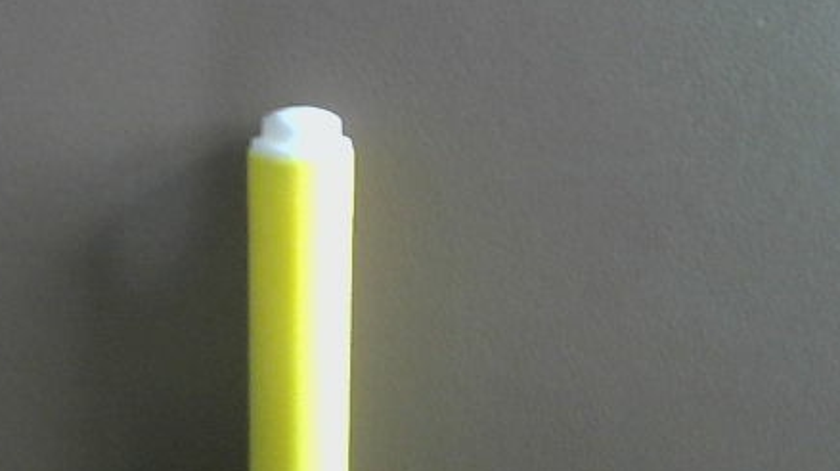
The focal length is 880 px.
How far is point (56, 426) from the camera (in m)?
0.146
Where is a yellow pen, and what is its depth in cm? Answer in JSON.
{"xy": [301, 154], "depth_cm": 12.9}
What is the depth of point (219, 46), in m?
0.141
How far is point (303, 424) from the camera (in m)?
0.134
